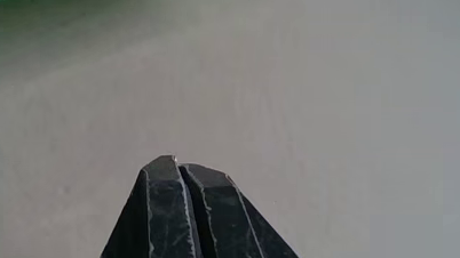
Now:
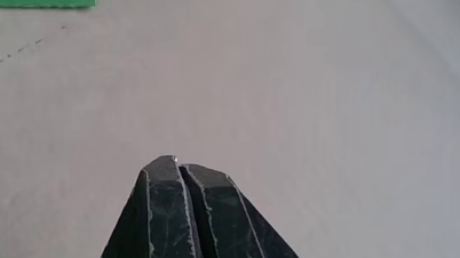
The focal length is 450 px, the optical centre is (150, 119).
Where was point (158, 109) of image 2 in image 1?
[206, 53]
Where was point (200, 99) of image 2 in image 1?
[242, 43]
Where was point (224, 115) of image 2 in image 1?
[266, 54]
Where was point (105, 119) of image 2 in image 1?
[161, 64]
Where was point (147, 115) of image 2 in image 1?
[197, 59]
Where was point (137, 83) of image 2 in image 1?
[185, 34]
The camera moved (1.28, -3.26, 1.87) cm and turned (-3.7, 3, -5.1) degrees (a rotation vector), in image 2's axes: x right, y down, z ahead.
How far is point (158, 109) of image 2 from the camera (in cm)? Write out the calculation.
Match in image 1: (206, 53)
Lens distortion: small
Without the rotation = (206, 53) rotated by (3.7, -3, 5.1) degrees = (190, 28)
Shift in y = 28 - 109 = -81 px
Pixels from centre = 28 - 119 = -91 px
Depth = (focal length * move down - pixels from centre * move ahead) / shift = (450 * (-3.26) - (-91) * 1.87) / (-81) = (-1467 - (-170.17)) / (-81) = -1296.83 / (-81) = 16.0 cm
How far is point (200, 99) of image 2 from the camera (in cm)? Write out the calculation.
Match in image 1: (242, 43)
Lens distortion: small
Without the rotation = (242, 43) rotated by (3.7, -3, 5.1) degrees = (226, 21)
Shift in y = 21 - 99 = -78 px
Pixels from centre = 21 - 119 = -98 px
Depth = (focal length * move down - pixels from centre * move ahead) / shift = (450 * (-3.26) - (-98) * 1.87) / (-78) = (-1467 - (-183.26)) / (-78) = -1283.74 / (-78) = 16.5 cm
